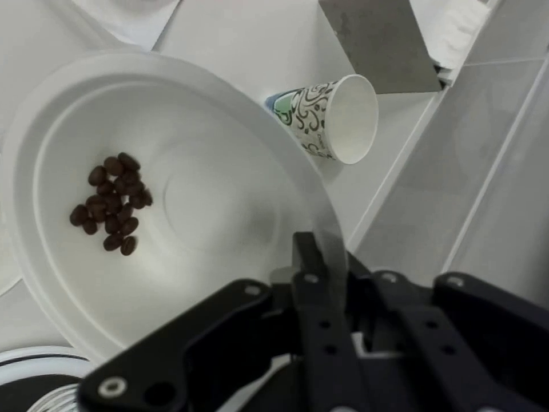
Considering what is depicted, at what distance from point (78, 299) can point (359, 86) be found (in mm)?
347

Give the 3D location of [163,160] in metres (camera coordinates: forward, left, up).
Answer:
(0.193, 0.052, 0.021)

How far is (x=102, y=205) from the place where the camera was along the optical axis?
0.653ft

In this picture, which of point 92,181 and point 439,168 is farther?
point 439,168

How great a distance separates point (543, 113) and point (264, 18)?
1.090ft

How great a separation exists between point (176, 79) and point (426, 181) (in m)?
0.43

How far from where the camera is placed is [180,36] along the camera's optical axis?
400 mm

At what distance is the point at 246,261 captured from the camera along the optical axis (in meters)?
0.20

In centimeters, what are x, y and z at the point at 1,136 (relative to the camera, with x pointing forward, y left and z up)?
(30.4, 20.7, 5.3)

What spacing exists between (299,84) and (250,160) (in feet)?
1.25

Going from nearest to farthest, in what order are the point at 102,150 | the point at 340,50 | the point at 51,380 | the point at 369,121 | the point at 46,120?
the point at 46,120 < the point at 102,150 < the point at 51,380 < the point at 369,121 < the point at 340,50

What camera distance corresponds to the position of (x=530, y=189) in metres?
0.45

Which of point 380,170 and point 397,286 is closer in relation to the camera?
point 397,286

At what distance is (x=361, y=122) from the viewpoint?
47.1cm

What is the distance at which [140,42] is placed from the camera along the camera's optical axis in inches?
14.03

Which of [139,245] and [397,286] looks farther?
[139,245]

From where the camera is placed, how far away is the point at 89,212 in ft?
0.66

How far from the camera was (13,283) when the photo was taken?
0.740 ft

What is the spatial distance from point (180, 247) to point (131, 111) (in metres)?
0.08

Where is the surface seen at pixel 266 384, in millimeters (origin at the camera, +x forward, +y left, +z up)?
(91, 2, -39)

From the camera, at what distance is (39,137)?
0.17 meters

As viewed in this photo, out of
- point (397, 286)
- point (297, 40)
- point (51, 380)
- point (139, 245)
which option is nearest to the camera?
point (397, 286)

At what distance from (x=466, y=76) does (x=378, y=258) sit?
0.974ft
